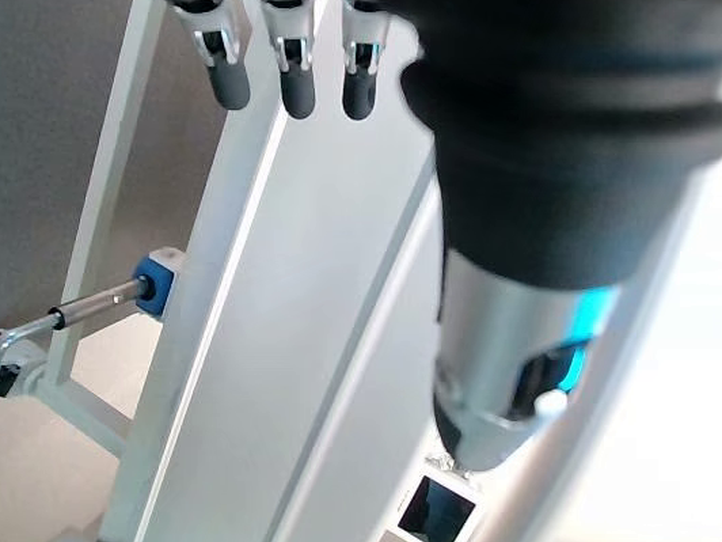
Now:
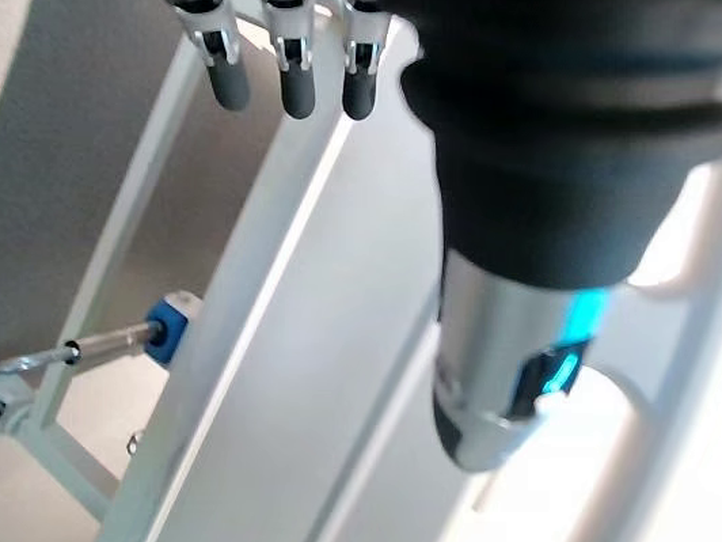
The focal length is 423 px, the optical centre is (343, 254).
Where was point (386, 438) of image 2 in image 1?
[357, 368]
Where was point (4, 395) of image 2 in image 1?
[18, 359]
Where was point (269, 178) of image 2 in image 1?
[232, 130]
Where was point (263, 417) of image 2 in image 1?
[248, 359]
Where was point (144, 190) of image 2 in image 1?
[118, 151]
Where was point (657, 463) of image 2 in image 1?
[606, 371]
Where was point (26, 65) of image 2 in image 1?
out of view
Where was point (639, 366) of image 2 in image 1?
hidden
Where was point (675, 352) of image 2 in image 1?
hidden
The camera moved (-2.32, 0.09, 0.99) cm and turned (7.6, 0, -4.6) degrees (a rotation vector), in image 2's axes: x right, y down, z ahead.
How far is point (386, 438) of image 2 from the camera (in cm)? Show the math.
Same point in image 1: (357, 368)
Lens distortion: small
Without the rotation = (357, 368) rotated by (-7.6, 0, 4.6) degrees = (346, 432)
Shift in x = 346 - 386 = -40 px
Pixels from centre = 346 - 343 = 3 px
Depth = (focal length · move right - pixels from centre · move ahead) / shift = (423 · (-2.32) - 3 · 0.99) / (-40) = (-981.36 - 2.97) / (-40) = -984.33 / (-40) = 24.6 cm
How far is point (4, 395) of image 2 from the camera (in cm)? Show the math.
Same point in image 1: (18, 359)
Lens distortion: small
Without the rotation = (18, 359) rotated by (-7.6, 0, 4.6) degrees = (-5, 393)
Shift in x = -5 - 4 = -9 px, too small to triangulate
Depth by eye ≈ 55.2 cm
